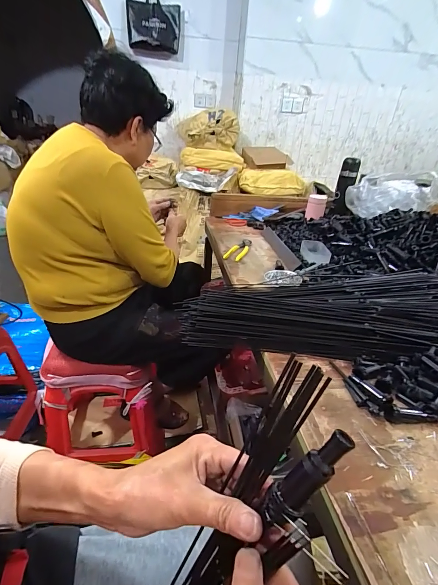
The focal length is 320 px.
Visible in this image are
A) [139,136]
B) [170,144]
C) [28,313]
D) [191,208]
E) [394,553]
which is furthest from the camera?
[170,144]

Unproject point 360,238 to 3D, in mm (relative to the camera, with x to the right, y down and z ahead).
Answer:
(407, -155, 938)

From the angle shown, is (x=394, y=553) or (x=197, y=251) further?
(x=197, y=251)

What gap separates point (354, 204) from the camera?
109.7cm

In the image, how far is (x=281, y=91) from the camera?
2260 millimetres

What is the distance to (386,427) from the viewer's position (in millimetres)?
419

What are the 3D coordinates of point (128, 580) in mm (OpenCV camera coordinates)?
(-94, 298, 310)

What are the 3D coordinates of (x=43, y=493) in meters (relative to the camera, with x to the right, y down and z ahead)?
(-0.152, 0.174, 0.259)

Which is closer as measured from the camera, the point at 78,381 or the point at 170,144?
the point at 78,381

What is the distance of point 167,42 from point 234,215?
1.718 m

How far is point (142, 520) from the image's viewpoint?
219 millimetres

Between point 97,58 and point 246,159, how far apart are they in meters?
1.545

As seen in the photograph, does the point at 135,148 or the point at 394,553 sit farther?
the point at 135,148

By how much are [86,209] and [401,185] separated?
3.023ft

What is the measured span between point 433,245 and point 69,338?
3.096ft

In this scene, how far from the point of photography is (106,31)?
7.219 feet

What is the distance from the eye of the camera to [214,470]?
0.241m

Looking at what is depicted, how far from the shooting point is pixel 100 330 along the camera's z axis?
2.591 ft

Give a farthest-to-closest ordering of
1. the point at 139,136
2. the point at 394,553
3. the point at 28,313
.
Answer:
the point at 28,313 > the point at 139,136 > the point at 394,553

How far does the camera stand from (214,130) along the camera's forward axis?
2.091 m

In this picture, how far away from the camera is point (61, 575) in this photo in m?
0.323

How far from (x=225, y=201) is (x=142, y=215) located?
1.684 ft

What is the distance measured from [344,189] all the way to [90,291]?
939 mm
